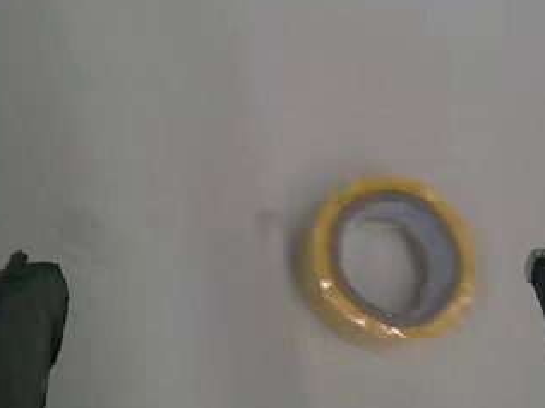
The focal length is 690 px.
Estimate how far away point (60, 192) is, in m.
0.199
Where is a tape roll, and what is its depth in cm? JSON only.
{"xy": [439, 239], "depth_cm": 20.2}
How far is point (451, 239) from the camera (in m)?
0.199
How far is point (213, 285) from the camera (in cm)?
19.8
